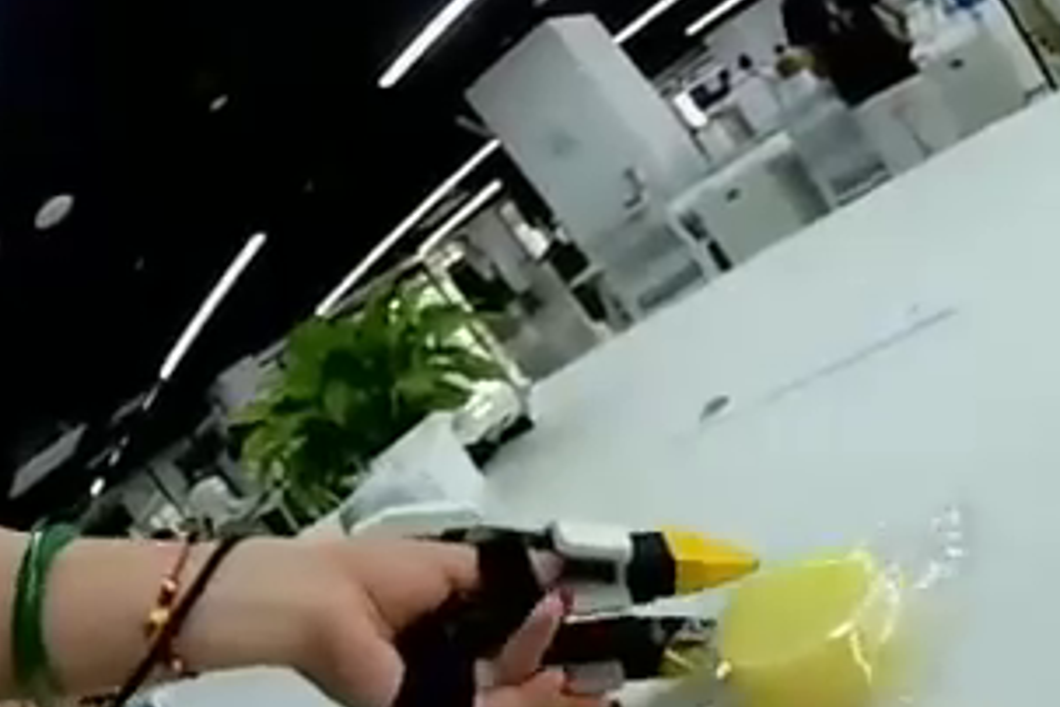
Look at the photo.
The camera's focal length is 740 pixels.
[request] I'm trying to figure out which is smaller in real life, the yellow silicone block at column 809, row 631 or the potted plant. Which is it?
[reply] yellow silicone block
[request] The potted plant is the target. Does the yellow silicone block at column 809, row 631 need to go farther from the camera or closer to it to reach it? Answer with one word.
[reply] farther
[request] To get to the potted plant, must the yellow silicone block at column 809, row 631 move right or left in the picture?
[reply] left
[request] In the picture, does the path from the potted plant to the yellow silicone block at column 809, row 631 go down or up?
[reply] down
